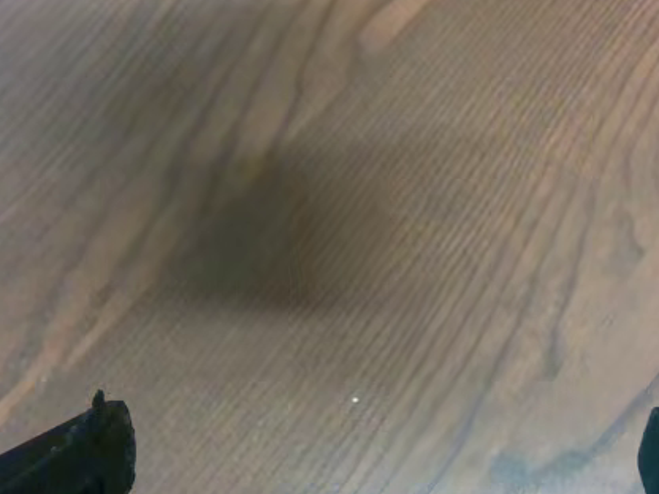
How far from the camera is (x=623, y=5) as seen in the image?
0.288m

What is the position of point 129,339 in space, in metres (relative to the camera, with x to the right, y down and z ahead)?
(-0.096, 0.045, 0.260)

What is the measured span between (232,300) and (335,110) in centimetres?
11.6

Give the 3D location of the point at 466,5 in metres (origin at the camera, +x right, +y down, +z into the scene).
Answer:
(0.081, -0.142, 0.296)

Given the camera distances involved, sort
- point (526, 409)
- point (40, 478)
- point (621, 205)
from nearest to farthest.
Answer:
point (40, 478) < point (526, 409) < point (621, 205)

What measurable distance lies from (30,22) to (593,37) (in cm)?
32.4

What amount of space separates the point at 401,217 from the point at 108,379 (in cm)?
16.2

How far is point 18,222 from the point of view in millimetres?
282

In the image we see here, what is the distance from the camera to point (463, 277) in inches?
9.94

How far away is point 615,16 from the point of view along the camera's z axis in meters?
0.287

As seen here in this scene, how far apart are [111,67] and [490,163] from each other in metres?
0.217

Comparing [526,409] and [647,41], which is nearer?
[526,409]

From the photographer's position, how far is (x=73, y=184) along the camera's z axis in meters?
0.285

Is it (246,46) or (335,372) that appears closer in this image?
(335,372)

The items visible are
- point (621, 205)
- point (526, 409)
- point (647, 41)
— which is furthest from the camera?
point (647, 41)

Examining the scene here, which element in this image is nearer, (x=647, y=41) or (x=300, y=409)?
(x=300, y=409)

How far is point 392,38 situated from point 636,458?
253 mm

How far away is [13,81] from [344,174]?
0.193 metres

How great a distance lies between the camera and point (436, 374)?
24.1 cm

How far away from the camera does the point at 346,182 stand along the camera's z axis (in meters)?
0.272

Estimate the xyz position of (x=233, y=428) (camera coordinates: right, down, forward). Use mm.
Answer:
(-44, 85, 243)

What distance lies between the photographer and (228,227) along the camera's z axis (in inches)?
10.67

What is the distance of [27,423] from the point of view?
0.253 metres
